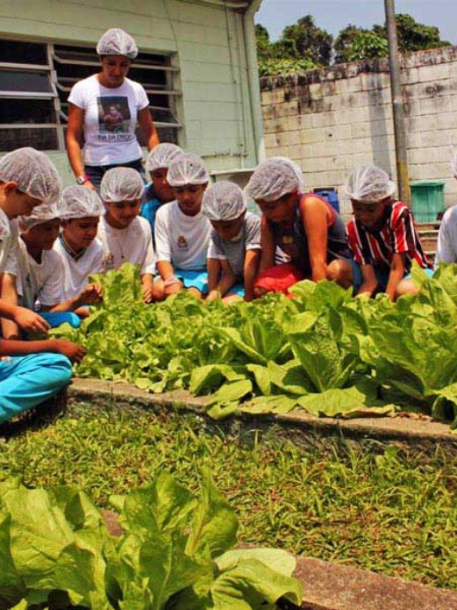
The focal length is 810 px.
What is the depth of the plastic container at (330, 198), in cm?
860.2
